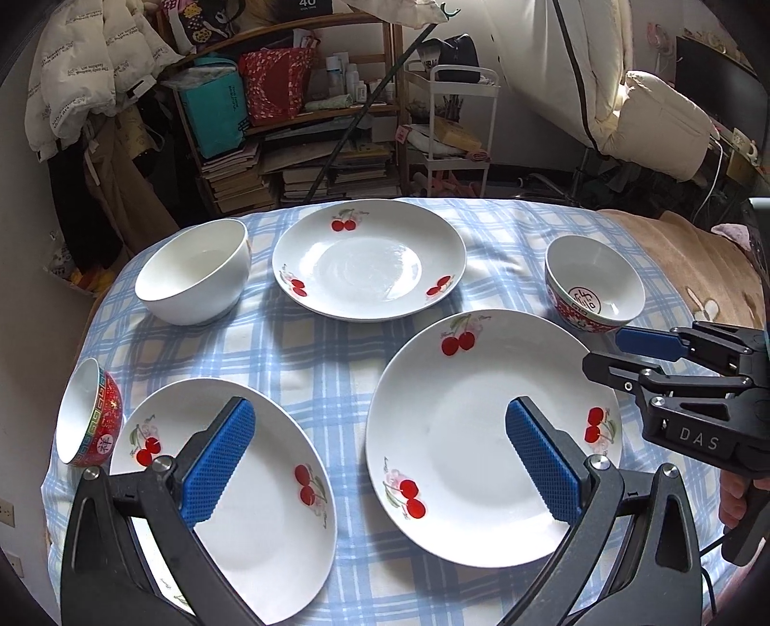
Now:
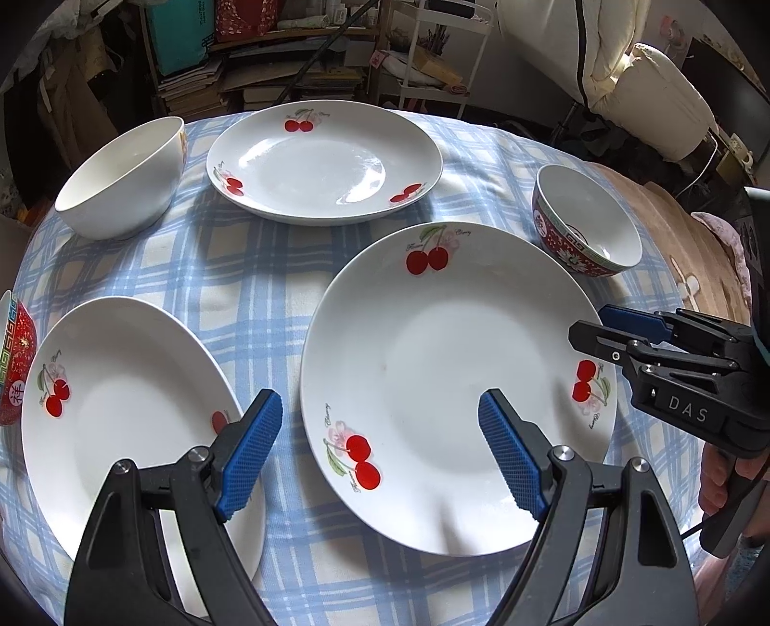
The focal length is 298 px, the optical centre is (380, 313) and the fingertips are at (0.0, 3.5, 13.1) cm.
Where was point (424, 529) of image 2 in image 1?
[461, 547]
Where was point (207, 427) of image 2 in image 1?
[291, 478]
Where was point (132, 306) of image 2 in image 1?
[224, 386]
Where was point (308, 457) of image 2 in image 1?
[372, 496]
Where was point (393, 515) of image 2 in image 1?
[435, 536]
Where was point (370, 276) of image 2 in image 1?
[415, 360]
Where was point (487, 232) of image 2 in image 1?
[504, 315]
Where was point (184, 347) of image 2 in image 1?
[274, 418]
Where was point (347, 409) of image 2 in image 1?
[400, 460]
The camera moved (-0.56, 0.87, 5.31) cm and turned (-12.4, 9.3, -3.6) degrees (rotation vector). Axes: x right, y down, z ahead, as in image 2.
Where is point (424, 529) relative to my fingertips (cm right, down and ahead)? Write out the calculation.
Match in image 1: (461, 547)
Lens distortion: too large to triangulate
Depth: about 11.1 cm
Right of the camera: about 2.0 cm
Down from the camera: about 10.1 cm
From the fingertips = (right, down, depth) - fingertips = (2.0, 10.1, 11.1) - (0.0, 3.5, 13.1) = (2.0, 6.6, -2.0) cm
Is that point where the fingertips would close? no
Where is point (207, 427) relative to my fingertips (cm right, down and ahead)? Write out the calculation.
Match in image 1: (291, 478)
Lens distortion: too large to triangulate
Depth: about 13.0 cm
Right of the camera: about -9.2 cm
Down from the camera: about 6.1 cm
From the fingertips = (right, down, depth) - fingertips = (-9.2, 6.1, 13.0) - (0.0, 3.5, 13.1) = (-9.2, 2.6, -0.1) cm
Is that point where the fingertips would close? no
